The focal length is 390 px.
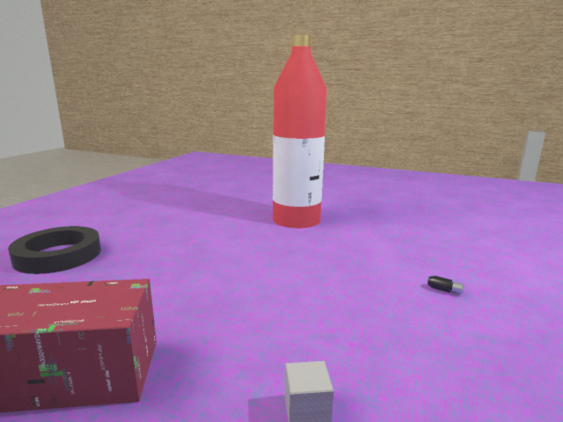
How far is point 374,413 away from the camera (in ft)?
1.002

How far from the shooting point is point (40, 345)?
0.939 ft

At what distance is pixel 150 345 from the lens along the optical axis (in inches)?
14.08

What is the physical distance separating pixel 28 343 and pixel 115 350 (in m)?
0.061

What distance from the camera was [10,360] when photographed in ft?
0.943

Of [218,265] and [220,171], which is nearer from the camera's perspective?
[218,265]

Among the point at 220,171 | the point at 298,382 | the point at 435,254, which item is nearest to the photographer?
the point at 298,382

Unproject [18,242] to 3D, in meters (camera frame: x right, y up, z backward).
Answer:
(-0.371, -0.044, -0.549)

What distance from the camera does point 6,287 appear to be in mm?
341

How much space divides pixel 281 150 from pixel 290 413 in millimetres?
437

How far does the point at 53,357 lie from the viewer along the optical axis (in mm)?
290

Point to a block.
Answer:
[308,392]

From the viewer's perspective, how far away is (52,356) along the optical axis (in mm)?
290

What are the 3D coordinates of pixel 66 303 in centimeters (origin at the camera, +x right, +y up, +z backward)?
(-17.5, -7.6, -31.8)

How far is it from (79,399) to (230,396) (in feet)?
0.383

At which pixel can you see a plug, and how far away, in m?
(445, 284), 0.475 m

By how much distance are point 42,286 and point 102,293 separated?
58mm

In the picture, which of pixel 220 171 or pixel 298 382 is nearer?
pixel 298 382

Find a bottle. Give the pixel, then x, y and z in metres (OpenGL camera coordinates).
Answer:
(298, 139), at (0.028, 0.116, -0.629)

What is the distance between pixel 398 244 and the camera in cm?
61.7
